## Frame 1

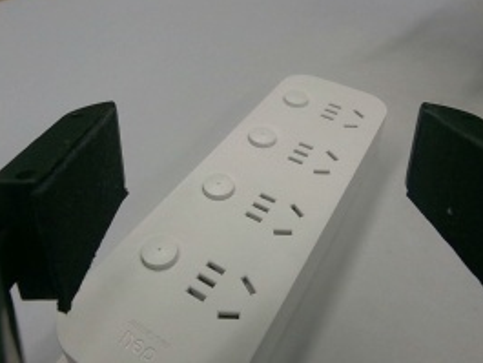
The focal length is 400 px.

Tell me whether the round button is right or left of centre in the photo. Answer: left
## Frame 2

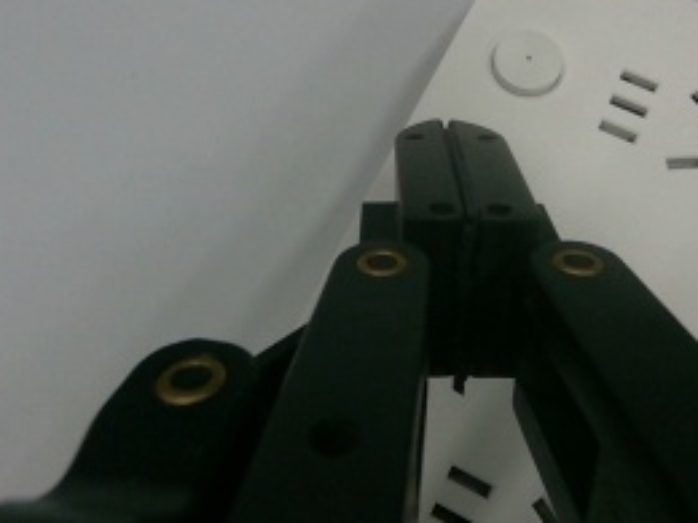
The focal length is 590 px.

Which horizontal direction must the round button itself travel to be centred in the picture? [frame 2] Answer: left
